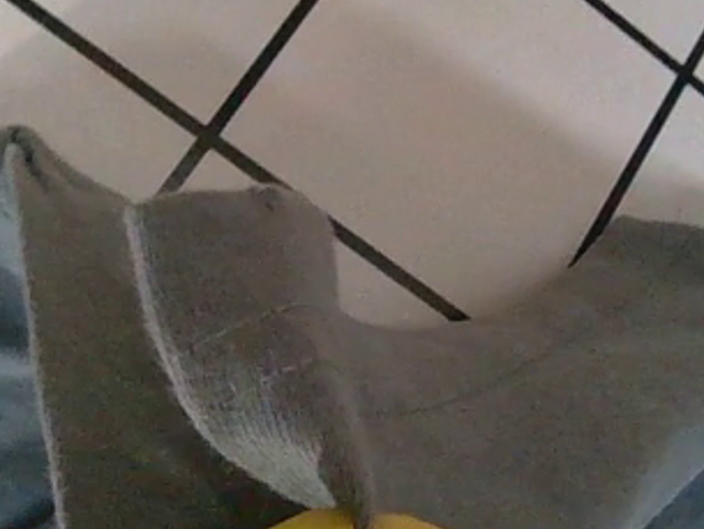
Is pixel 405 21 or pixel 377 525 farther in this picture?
pixel 405 21

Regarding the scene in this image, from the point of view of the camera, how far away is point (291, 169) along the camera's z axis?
0.754 ft

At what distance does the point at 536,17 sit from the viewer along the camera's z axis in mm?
254

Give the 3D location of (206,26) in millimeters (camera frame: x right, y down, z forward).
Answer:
(-37, -60, 228)

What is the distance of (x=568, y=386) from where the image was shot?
20.8 centimetres

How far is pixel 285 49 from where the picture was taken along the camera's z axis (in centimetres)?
23.2

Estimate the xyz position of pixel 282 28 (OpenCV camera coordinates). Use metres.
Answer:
(-0.018, -0.061, 0.233)

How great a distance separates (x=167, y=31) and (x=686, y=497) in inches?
7.15

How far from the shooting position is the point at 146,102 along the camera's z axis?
8.72 inches

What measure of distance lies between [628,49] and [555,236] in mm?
61

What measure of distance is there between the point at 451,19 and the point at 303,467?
17.7cm

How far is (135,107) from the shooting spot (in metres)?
0.22

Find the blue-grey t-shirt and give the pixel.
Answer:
(231, 343)

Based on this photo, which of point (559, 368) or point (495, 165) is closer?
point (559, 368)

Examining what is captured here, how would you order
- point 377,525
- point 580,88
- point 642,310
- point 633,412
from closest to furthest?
point 377,525, point 633,412, point 642,310, point 580,88

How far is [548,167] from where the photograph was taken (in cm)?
24.9

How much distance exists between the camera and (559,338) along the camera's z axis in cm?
22.4

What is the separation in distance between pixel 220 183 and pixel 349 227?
0.03 m
